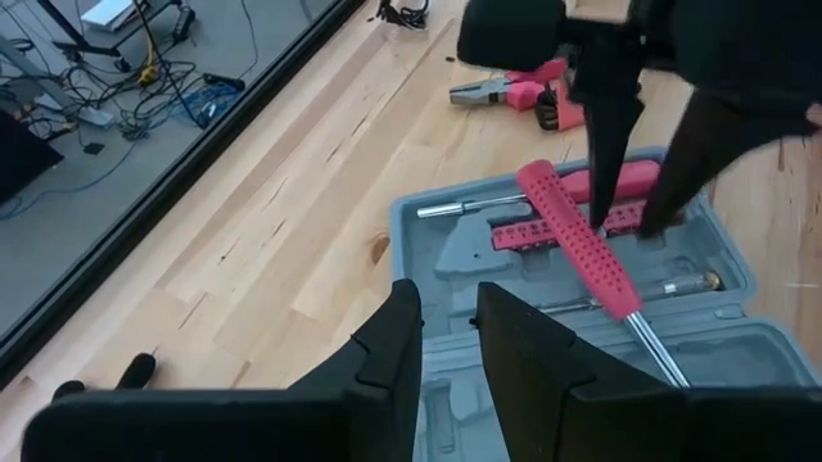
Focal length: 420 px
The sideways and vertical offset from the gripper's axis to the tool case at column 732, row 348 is 167mm right and 82mm down.
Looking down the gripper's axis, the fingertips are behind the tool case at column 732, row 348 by 98mm.
